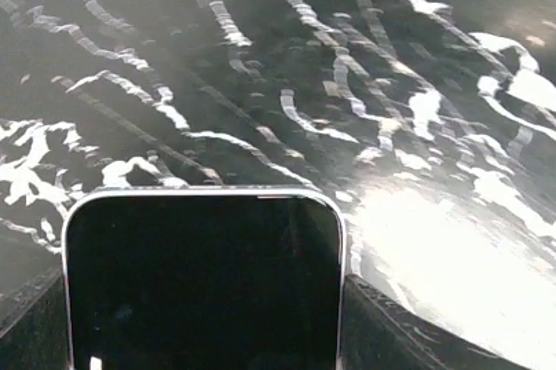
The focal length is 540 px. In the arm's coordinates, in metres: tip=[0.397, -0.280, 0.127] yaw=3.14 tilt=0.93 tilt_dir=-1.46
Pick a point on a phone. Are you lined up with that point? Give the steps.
Phone: at (207, 289)
Spot straight below the gripper: (209, 280)
Gap right in the image ≈ 0.001 m
Gap up in the image ≈ -0.002 m
Image right, in the arm's axes = (cos(yaw), sin(yaw)) = (cos(3.14), sin(3.14)) = (-1.000, 0.002)
Image up, in the arm's axes = (-sin(yaw), cos(yaw)) = (-0.002, -1.000)
Move = gap right · image right + gap up · image up = 0.001 · (-1.000, 0.002) + (-0.002) · (-0.002, -1.000) = (-0.001, 0.002) m
New position = tip + move = (0.397, -0.280) + (-0.001, 0.002) = (0.396, -0.278) m
Length of the move = √((-0.001)² + 0.002²) = 0.002 m
Lined up (within 0.02 m)? 0.002 < 0.02, so yes
